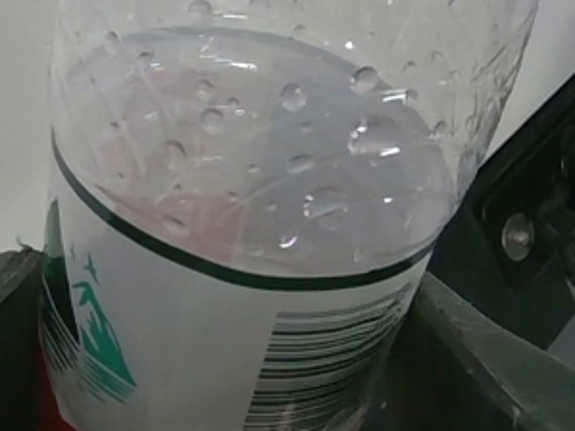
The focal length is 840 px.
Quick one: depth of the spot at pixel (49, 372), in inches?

4.8 in

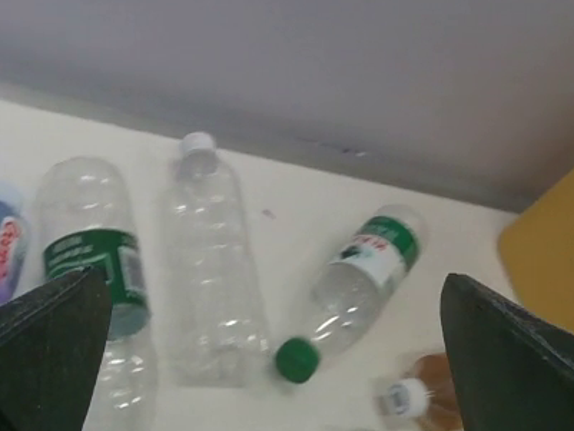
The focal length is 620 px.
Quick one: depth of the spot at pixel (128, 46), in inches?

20.6 in

